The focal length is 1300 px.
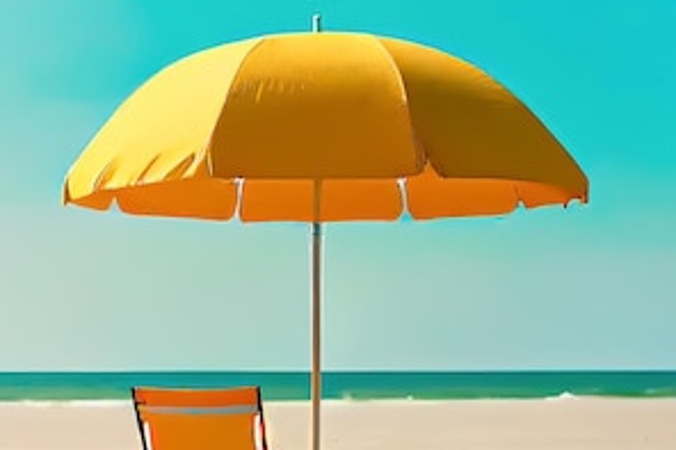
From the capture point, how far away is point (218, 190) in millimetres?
6331

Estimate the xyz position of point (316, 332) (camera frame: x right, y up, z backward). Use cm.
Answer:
(-9, -45, -543)

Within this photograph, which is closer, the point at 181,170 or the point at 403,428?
the point at 181,170

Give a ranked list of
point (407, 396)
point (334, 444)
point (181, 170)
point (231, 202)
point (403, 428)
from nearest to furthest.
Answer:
1. point (181, 170)
2. point (231, 202)
3. point (334, 444)
4. point (403, 428)
5. point (407, 396)

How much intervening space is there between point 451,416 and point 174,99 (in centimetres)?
1418

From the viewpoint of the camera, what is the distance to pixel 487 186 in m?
6.30

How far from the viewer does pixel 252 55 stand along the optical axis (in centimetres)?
480

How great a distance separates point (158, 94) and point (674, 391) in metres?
29.2

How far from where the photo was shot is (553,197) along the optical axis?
5.86 meters

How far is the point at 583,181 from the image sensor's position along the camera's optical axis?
5.08m

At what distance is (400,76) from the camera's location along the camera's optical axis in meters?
4.68

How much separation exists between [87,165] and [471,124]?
1.44 metres

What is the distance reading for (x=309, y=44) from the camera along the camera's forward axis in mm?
4932

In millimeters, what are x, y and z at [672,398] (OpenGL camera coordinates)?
(6733, -3489, -26361)

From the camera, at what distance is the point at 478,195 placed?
251 inches

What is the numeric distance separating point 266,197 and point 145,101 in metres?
1.56

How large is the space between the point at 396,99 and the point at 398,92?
4 centimetres

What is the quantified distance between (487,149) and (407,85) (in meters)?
0.37

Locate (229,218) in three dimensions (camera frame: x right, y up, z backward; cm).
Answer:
(-54, 3, -647)

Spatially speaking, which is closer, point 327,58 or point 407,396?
point 327,58

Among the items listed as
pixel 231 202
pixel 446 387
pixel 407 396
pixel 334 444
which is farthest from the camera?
pixel 446 387

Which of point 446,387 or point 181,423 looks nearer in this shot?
point 181,423

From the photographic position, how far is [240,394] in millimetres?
4994
